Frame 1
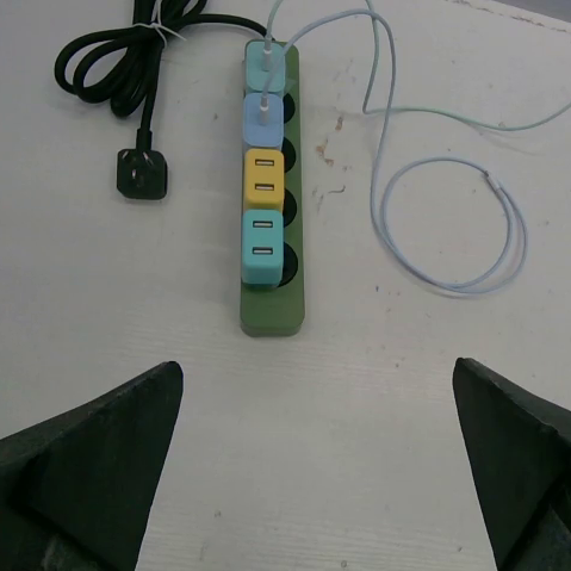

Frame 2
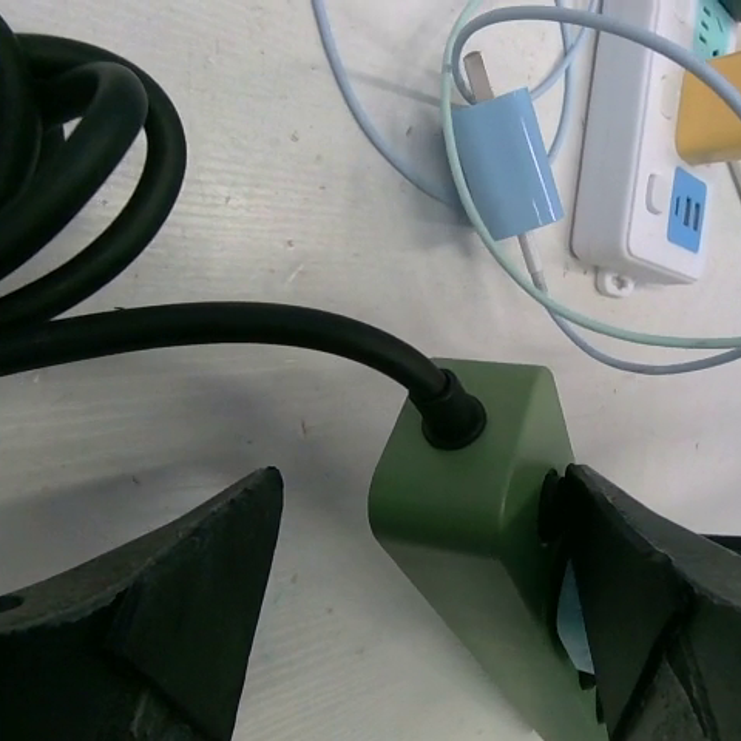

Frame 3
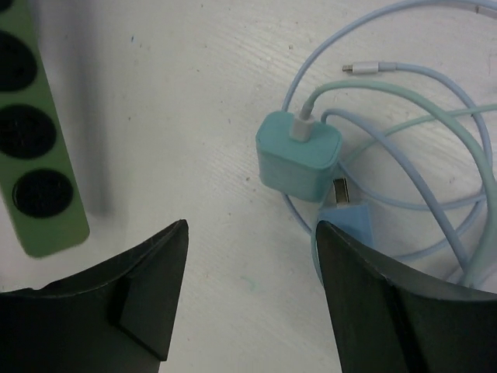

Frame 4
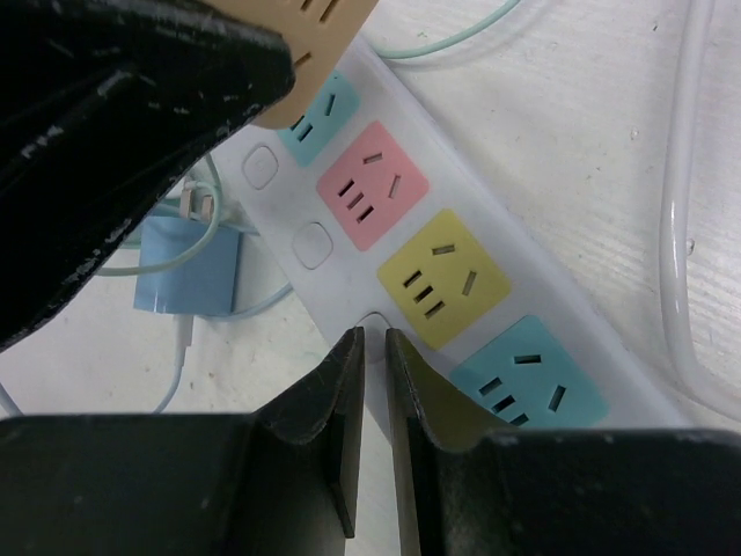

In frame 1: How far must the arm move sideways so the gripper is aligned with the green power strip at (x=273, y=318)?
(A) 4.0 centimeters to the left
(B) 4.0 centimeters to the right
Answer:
A
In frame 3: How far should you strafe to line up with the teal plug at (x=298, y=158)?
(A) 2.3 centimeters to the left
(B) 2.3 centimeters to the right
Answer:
B
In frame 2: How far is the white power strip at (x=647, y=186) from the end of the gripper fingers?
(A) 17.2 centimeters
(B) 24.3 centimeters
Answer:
A
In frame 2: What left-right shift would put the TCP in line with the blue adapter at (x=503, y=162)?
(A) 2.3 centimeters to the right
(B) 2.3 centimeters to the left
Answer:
A
